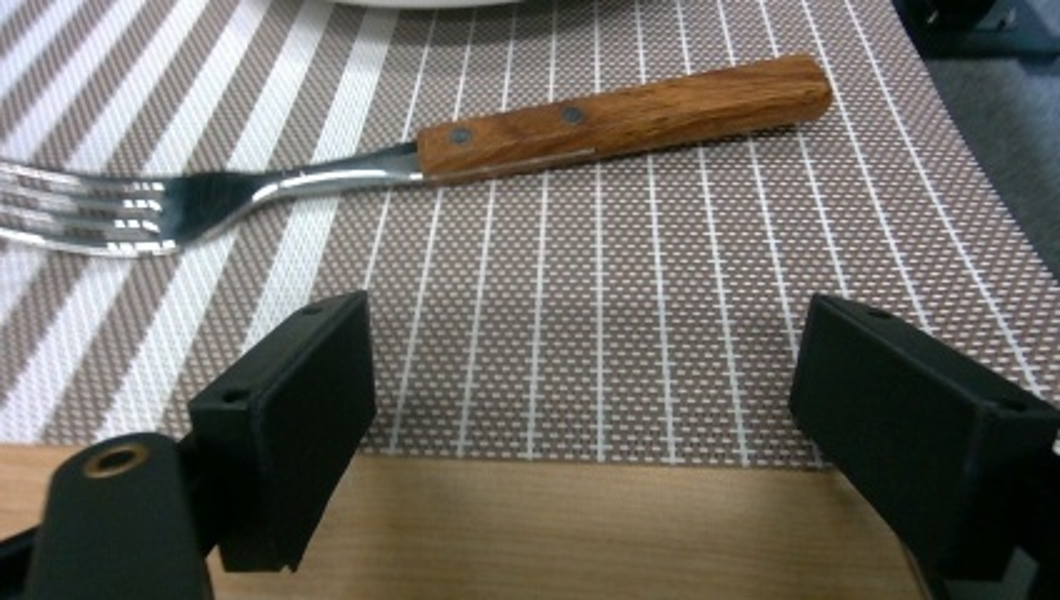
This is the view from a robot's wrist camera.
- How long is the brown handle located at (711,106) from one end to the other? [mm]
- ~96 mm
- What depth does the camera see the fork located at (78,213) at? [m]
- ~0.134 m
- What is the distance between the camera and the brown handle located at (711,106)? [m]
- ~0.123 m
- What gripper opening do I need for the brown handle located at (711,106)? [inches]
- ~0.5 in
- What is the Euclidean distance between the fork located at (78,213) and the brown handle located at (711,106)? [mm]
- ~156 mm
